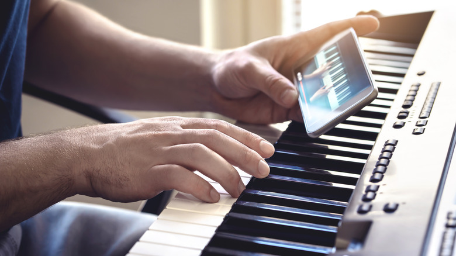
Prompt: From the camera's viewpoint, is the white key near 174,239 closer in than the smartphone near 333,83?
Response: Yes.

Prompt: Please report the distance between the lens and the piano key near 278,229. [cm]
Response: 52.7 cm.

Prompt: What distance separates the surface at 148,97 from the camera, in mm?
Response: 920 mm.

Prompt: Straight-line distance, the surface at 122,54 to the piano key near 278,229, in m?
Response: 0.455 m.

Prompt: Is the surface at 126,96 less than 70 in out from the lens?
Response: Yes.

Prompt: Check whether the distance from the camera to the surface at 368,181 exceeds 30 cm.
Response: Yes.

